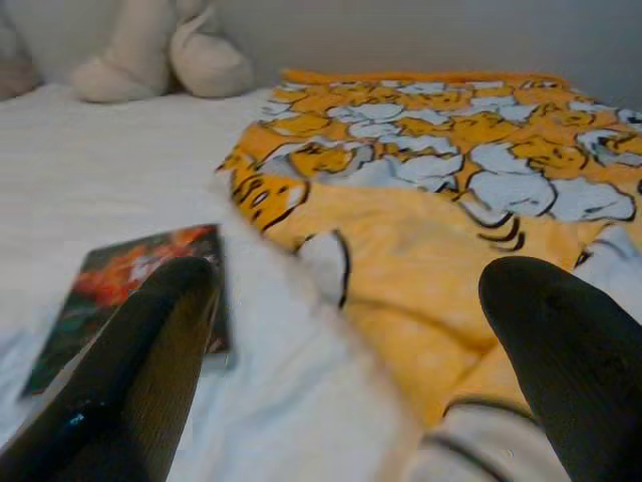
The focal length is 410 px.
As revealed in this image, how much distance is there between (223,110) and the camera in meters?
0.936

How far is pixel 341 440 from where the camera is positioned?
246mm

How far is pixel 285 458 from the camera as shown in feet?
0.783

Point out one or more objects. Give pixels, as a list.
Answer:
- book (125, 291)

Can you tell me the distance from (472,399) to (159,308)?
0.192 m

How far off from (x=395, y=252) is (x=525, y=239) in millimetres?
139

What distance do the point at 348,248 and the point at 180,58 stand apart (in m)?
0.938

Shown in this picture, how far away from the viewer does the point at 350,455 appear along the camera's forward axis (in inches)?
9.35

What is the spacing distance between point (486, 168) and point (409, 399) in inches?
16.56

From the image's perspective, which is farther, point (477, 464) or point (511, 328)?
point (477, 464)

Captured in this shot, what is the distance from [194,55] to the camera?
1.029 metres

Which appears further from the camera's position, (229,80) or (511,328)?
(229,80)

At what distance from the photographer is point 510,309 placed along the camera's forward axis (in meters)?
0.091

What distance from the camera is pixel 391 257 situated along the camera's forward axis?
12.76 inches

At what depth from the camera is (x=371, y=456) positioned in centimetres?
23.6

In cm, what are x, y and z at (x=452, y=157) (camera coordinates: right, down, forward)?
(20.5, -12.5, 62.0)

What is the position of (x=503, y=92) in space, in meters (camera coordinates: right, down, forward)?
(0.431, -0.341, 0.942)

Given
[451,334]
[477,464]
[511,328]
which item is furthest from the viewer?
[451,334]
